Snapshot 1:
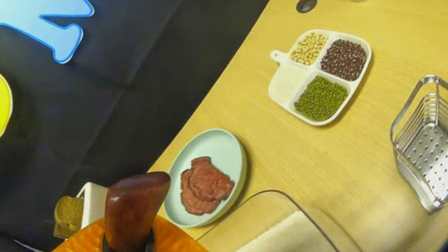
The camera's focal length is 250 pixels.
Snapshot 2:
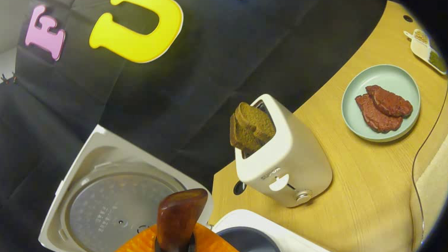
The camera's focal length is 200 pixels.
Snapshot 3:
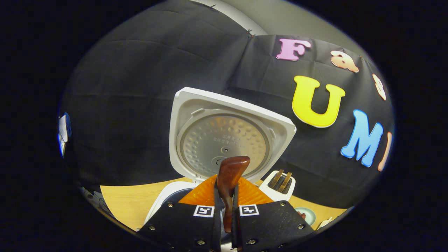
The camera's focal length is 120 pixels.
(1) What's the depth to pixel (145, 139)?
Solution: around 645mm
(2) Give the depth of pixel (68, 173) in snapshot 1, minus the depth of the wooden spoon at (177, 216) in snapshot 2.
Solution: 534mm
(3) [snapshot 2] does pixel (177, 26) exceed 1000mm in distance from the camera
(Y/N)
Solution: N
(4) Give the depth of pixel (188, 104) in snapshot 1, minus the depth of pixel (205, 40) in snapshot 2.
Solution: 147mm
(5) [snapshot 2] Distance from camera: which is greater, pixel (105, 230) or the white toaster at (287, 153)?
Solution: the white toaster at (287, 153)
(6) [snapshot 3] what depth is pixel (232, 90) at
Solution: around 818mm
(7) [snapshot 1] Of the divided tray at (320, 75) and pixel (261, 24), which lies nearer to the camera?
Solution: the divided tray at (320, 75)
